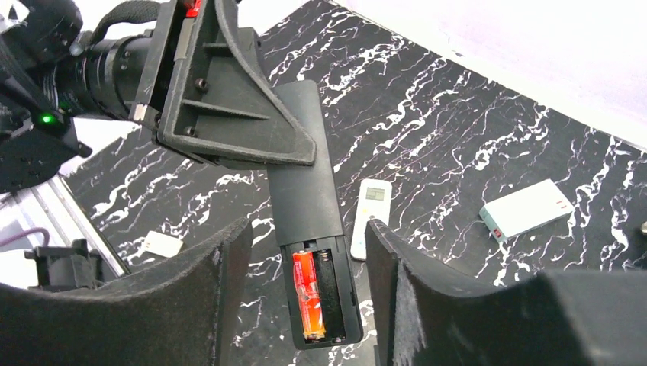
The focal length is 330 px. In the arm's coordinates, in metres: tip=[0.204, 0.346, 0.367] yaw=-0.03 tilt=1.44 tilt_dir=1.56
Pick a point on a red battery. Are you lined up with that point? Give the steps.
Red battery: pixel (306, 286)
Where the gripper would land, going straight down: (315, 250)
Gap right in the picture: about -0.004 m
Gap up in the picture: about -0.019 m
Picture right, in the arm's axes = (cos(yaw), sin(yaw)) = (cos(-0.03), sin(-0.03)) = (1.000, -0.030)
Picture up, in the arm's axes = (-sin(yaw), cos(yaw)) = (0.030, 1.000)
Move = gap right * picture right + gap up * picture up = -0.004 * (1.000, -0.030) + (-0.019) * (0.030, 1.000) = (-0.005, -0.019) m
Target = tip + move = (0.204, 0.346) + (-0.005, -0.019) = (0.199, 0.327) m
Distance to move = sqrt((-0.005)^2 + (-0.019)^2) = 0.01965 m
Lined up (within 0.02 m)? 0.01965 < 0.02, so yes
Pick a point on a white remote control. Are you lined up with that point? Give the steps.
White remote control: pixel (374, 203)
Where the gripper would land, going straight down: (315, 250)
Gap right in the picture: about 0.052 m
Gap up in the picture: about 0.184 m
Picture right, in the arm's axes = (cos(yaw), sin(yaw)) = (cos(-0.03), sin(-0.03)) = (1.000, -0.030)
Picture up, in the arm's axes = (-sin(yaw), cos(yaw)) = (0.030, 1.000)
Move = gap right * picture right + gap up * picture up = 0.052 * (1.000, -0.030) + 0.184 * (0.030, 1.000) = (0.058, 0.182) m
Target = tip + move = (0.204, 0.346) + (0.058, 0.182) = (0.262, 0.528) m
Distance to move = sqrt(0.058^2 + 0.182^2) = 0.191 m
Lined up (within 0.02 m)? 0.191 >= 0.02, so no
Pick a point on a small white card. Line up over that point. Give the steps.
Small white card: pixel (162, 244)
Where the gripper would land, going straight down: (315, 250)
Gap right in the picture: about -0.281 m
Gap up in the picture: about 0.136 m
Picture right, in the arm's axes = (cos(yaw), sin(yaw)) = (cos(-0.03), sin(-0.03)) = (1.000, -0.030)
Picture up, in the arm's axes = (-sin(yaw), cos(yaw)) = (0.030, 1.000)
Move = gap right * picture right + gap up * picture up = -0.281 * (1.000, -0.030) + 0.136 * (0.030, 1.000) = (-0.277, 0.144) m
Target = tip + move = (0.204, 0.346) + (-0.277, 0.144) = (-0.073, 0.490) m
Distance to move = sqrt((-0.277)^2 + 0.144^2) = 0.312 m
Already lined up (within 0.02 m)? 0.312 >= 0.02, so no
